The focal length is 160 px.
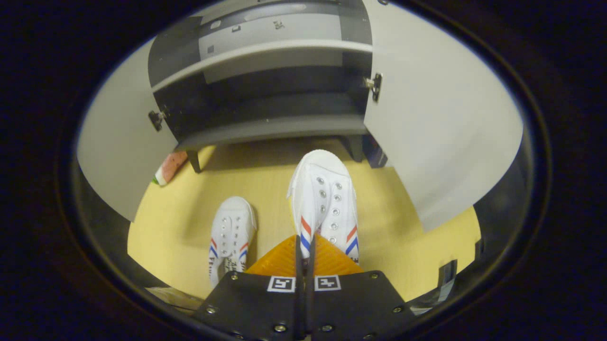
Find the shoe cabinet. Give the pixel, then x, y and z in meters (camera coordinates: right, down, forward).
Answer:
[265, 128], at (-0.079, -0.107, 0.291)

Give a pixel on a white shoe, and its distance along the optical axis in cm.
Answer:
(325, 203), 14.3 cm

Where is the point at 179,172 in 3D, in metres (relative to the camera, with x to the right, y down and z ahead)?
(-0.419, -0.006, 0.379)

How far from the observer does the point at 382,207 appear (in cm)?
27.2

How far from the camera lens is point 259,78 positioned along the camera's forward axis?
0.443 m

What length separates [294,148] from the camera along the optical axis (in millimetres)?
411

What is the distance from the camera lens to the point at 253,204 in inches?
11.59

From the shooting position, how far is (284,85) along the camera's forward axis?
47.1 cm

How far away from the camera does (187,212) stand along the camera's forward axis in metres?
0.281

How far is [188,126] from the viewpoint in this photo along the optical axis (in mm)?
309

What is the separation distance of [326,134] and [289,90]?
35.6cm

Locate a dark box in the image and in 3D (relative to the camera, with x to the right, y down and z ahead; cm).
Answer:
(376, 154), at (16.5, -5.2, 31.7)

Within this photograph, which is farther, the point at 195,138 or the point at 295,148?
the point at 295,148

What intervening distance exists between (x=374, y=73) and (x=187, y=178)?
544mm

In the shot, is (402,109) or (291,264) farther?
(402,109)

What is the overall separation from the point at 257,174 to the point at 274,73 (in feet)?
1.405

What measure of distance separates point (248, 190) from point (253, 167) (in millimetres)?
76

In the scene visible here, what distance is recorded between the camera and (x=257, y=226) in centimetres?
26.2

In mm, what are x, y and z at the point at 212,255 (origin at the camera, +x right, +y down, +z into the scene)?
(-147, 148, 176)

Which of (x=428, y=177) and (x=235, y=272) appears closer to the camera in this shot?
(x=235, y=272)
